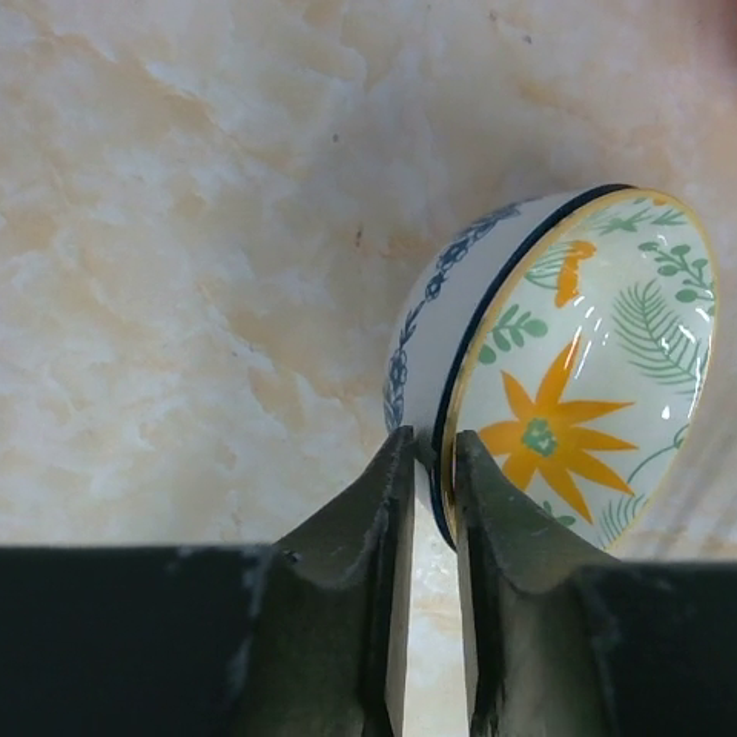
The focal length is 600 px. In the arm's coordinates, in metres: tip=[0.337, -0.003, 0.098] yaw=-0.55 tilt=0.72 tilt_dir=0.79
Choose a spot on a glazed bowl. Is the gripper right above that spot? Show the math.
Glazed bowl: pixel (556, 341)
Spot straight below the gripper: (437, 446)
Error right in the picture ≈ 0.055 m
Error up in the picture ≈ 0.017 m
Picture right, in the arm's axes = (cos(yaw), sin(yaw)) = (cos(-0.55), sin(-0.55)) = (0.853, -0.523)
Picture up, in the arm's axes = (-sin(yaw), cos(yaw)) = (0.523, 0.853)
Move = error right × picture right + error up × picture up = 0.055 × (0.853, -0.523) + 0.017 × (0.523, 0.853) = (0.056, -0.014) m
New position = tip + move = (0.337, -0.003) + (0.056, -0.014) = (0.393, -0.017) m
Length of the move = √(0.056² + (-0.014)²) = 0.058 m
Lined up (within 0.02 m)? 0.058 ≥ 0.02, so no
